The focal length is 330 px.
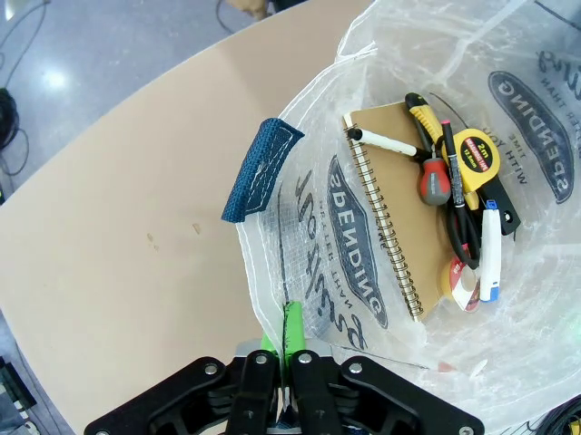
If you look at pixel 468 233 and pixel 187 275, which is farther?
pixel 187 275

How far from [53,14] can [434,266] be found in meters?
2.194

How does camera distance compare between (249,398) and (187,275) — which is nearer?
(249,398)

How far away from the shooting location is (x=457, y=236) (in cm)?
27.5

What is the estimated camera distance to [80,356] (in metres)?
0.359

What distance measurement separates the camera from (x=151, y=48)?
1.267m

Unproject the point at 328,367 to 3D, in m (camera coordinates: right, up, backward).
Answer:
(0.014, -0.046, -0.098)

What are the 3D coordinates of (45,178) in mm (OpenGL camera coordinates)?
(-325, 63, -367)

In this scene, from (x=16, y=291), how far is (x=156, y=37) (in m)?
1.337

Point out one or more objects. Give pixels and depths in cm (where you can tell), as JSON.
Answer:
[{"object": "spiral notebook", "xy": [400, 208], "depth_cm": 27.1}, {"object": "navy strap", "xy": [260, 169]}]

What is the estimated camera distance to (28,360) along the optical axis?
0.354m

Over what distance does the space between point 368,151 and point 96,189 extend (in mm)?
325

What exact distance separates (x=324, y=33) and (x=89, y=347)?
52.0 cm

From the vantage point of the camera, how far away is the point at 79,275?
0.365 metres

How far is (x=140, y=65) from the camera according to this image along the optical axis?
1263mm

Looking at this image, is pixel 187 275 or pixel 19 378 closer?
pixel 187 275

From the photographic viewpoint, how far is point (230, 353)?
366 mm

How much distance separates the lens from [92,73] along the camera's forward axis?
1.259 metres
